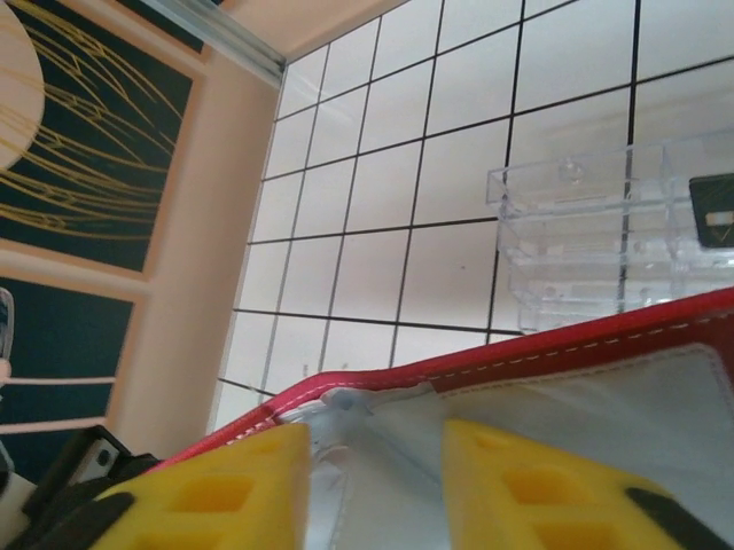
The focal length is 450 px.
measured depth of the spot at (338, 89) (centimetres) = 61
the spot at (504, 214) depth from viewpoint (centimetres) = 40
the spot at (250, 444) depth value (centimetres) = 8
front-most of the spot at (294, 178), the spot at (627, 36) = spot at (627, 36)
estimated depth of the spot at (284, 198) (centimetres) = 64
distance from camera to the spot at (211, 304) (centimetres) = 71
